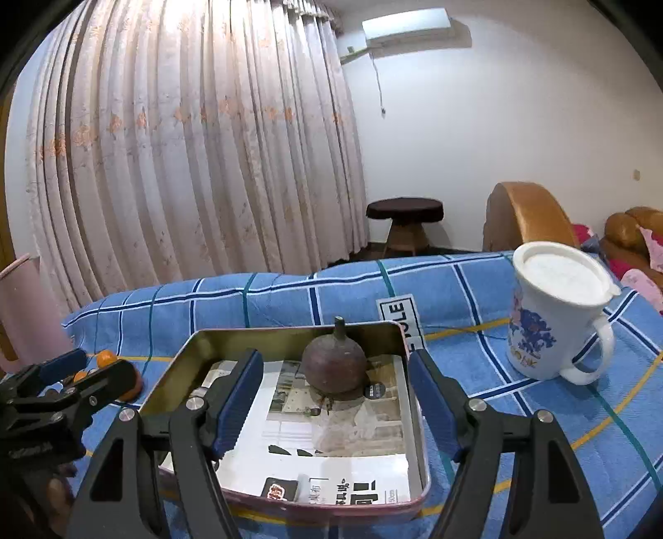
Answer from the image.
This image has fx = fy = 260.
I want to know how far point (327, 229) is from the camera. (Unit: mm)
2007
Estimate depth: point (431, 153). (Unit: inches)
76
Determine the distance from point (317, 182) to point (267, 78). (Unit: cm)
90
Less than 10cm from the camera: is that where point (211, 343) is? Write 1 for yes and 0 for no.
0
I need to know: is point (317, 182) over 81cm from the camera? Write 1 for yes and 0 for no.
1
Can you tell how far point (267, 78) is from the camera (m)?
1.19
